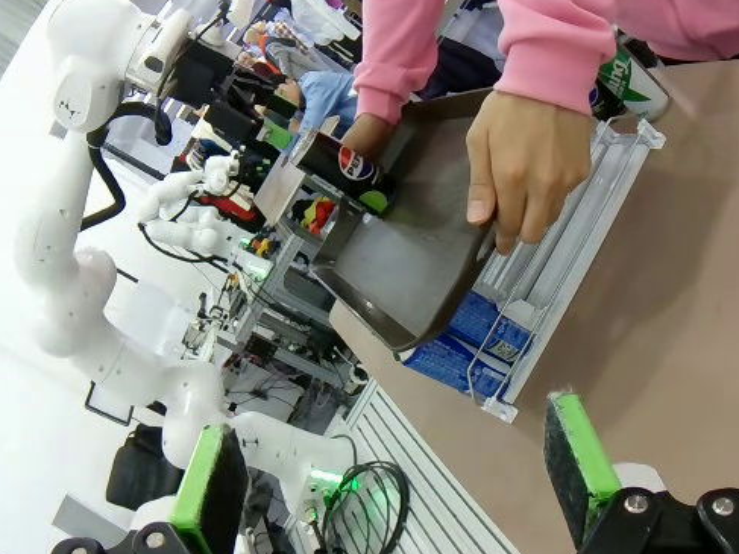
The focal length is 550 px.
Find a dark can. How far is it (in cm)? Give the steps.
Position in the image: (319, 155)
Edge pixels: (334, 188), (356, 153)
Apparent size = √((356 − 334)² + (188 − 153)²) = 41 px
Physical size ≈ 5.2 cm
Depth = focal length × physical size / apparent size = 550 × 5.2 / 41 = 69.8 cm
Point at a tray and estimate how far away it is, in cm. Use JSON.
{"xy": [404, 266], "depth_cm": 63.7}
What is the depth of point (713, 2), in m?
0.564
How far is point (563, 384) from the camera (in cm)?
55.9
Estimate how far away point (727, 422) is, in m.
0.386
